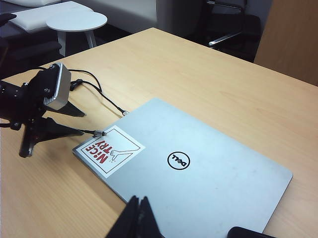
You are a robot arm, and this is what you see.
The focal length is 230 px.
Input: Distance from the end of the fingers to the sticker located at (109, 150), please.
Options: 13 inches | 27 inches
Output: 13 inches
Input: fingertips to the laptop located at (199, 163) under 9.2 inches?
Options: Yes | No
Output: No
